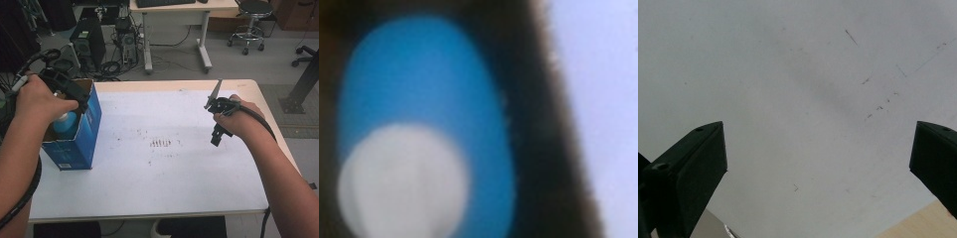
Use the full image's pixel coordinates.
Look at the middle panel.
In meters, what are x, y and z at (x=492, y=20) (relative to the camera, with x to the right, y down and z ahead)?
(0.009, -0.059, 0.308)

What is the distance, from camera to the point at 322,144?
19.7 centimetres

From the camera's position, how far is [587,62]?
307 mm

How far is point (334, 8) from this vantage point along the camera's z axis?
0.251 meters

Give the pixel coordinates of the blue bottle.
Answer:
(426, 149)

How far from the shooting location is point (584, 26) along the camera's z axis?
0.305m

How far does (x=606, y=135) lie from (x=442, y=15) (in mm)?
123

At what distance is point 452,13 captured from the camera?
0.310m

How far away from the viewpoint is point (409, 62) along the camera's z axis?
158 mm

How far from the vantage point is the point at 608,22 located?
0.303 metres

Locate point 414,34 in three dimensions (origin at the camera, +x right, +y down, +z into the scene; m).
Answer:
(-0.020, -0.027, 0.164)

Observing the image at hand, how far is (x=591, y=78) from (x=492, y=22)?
0.225 ft

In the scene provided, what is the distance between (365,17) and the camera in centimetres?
29.3

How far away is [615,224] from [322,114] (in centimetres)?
19.8
